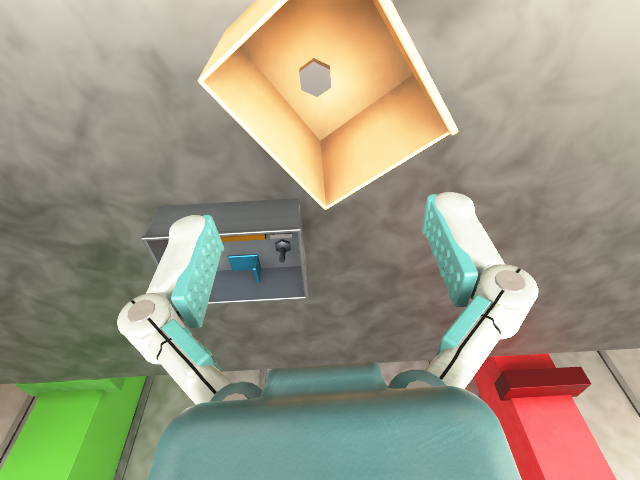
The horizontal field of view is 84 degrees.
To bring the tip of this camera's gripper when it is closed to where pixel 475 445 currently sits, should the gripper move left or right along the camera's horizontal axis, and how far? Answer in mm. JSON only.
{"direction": "right", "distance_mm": 22}

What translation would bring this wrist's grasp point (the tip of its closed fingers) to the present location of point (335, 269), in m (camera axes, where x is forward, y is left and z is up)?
(0.428, -0.024, -0.052)

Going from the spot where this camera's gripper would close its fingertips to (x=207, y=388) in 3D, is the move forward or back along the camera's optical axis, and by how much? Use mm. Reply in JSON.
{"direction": "back", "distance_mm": 42}

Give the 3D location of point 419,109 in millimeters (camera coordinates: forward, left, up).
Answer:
(302, -85, 112)

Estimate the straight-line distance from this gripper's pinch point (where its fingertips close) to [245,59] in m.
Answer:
0.258

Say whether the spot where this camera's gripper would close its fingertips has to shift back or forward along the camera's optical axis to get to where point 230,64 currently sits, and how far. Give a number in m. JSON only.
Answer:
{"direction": "forward", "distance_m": 0.161}

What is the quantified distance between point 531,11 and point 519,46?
0.093ft

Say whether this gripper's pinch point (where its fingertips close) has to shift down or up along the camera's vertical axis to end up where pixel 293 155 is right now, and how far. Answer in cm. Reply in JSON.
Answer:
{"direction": "up", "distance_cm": 6.5}

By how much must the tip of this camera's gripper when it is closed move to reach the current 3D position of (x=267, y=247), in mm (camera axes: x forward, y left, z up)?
(384, 75, -17)

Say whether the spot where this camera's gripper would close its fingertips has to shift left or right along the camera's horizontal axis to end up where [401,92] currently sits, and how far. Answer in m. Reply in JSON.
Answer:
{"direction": "right", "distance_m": 0.078}

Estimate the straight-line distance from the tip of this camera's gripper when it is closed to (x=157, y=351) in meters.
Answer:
0.062

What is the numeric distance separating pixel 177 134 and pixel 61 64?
11.3cm

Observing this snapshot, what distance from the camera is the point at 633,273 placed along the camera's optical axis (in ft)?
1.914

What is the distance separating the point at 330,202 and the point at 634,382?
6.006 ft

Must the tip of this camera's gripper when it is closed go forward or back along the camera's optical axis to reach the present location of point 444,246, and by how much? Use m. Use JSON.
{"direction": "back", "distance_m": 0.018}

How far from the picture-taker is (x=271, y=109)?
30.9cm

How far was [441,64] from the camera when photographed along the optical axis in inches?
13.45

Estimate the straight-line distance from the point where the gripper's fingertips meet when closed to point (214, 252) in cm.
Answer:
3.6

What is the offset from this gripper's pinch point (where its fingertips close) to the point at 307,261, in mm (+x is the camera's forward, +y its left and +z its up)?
(412, 19, -39)

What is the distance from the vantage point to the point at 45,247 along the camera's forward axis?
49.2cm
